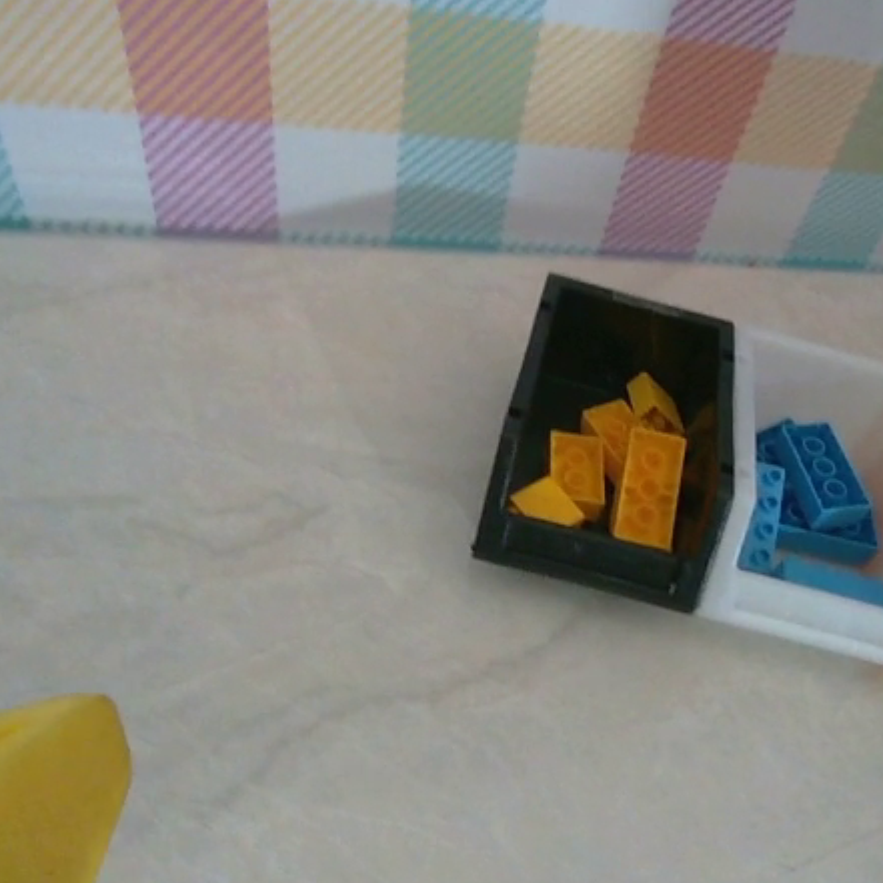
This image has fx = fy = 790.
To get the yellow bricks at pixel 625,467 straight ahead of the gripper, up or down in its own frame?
Shift down.

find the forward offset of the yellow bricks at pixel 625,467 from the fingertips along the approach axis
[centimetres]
Roughly 31.6 centimetres.

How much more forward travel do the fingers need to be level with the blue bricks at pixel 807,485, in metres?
Roughly 0.323 metres ahead of the tips.

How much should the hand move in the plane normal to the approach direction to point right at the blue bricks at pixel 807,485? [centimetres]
Move 16.9 centimetres to the right and 14.8 centimetres down.

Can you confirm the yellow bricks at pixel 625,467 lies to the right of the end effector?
Yes.

